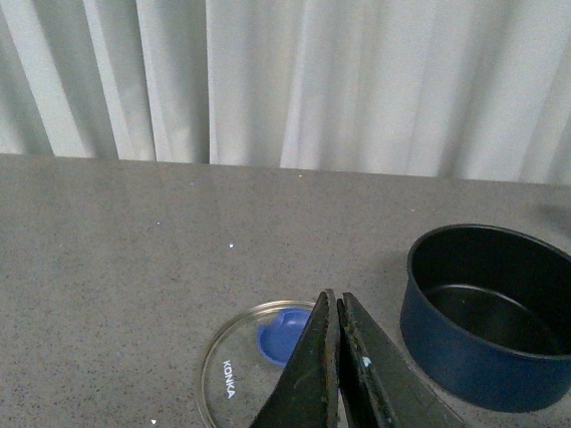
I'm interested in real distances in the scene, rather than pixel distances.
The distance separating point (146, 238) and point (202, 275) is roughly 119 mm.
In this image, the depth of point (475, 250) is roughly 424 mm.
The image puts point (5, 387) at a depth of 349 mm.
